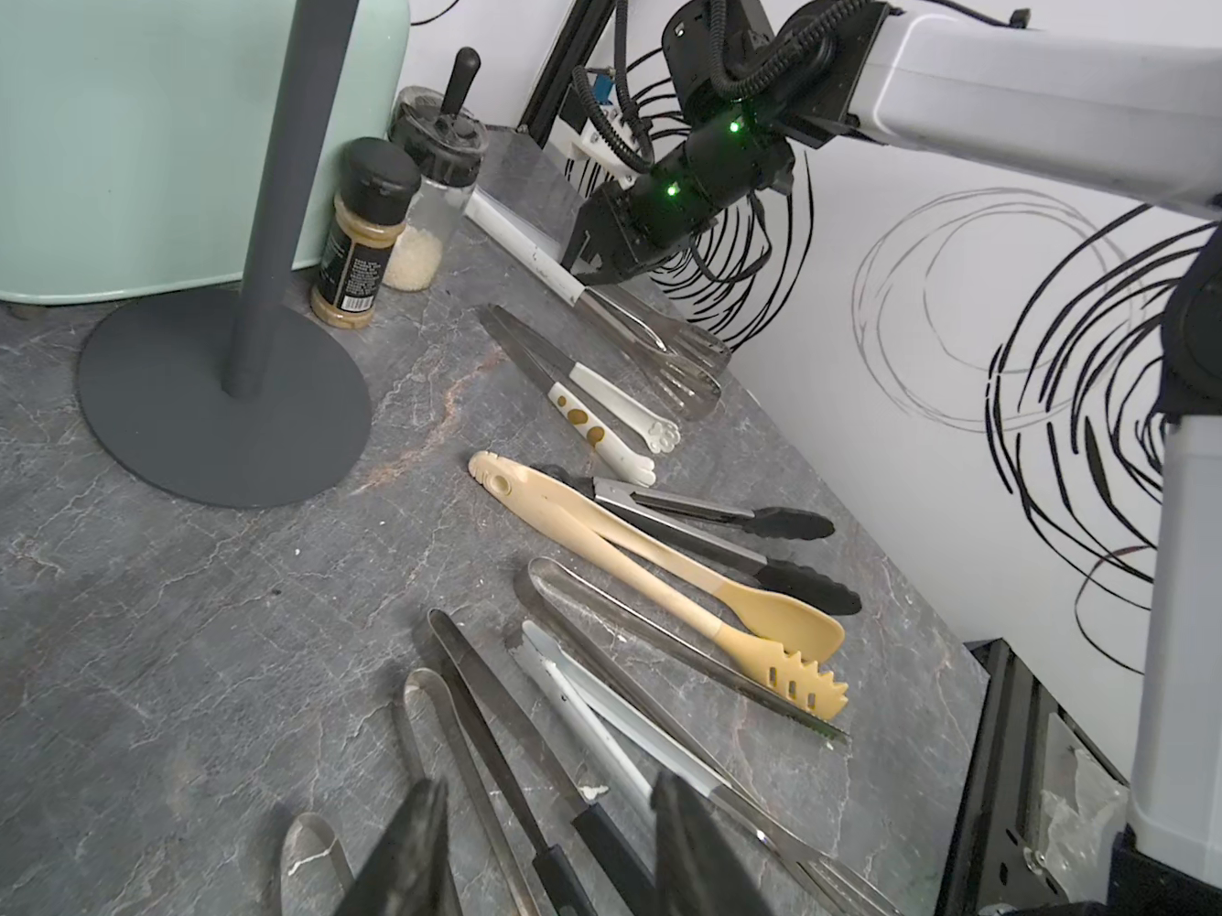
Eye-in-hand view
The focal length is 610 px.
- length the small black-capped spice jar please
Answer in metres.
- In real life, the small black-capped spice jar is about 0.109 metres long.
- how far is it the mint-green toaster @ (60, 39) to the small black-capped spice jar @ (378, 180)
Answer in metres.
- Straight-line distance, the mint-green toaster @ (60, 39) to the small black-capped spice jar @ (378, 180): 0.134 metres.
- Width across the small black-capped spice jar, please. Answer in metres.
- Side to side, the width of the small black-capped spice jar is about 0.037 metres.
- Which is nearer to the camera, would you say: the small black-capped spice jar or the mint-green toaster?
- For the small black-capped spice jar versus the mint-green toaster, closer to the camera is the mint-green toaster.
